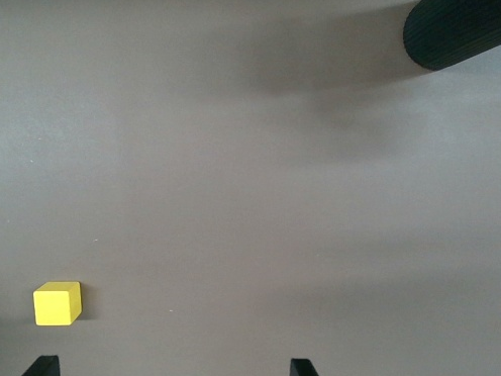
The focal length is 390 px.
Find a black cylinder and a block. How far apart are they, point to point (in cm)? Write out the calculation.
Black cylinder: at (463, 19), depth: about 39.4 cm
Block: at (57, 299), depth: about 53.0 cm
Gap across the image: about 55.8 cm
Depth gap = 53.0 - 39.4 = 13.6 cm
Total distance = sqrt(gap across the image^2 + depth gap^2) = sqrt(55.8^2 + 13.6^2) = 57.4 cm
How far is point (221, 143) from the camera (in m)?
0.55
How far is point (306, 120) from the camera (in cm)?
54.3
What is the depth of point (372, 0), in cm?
51.9
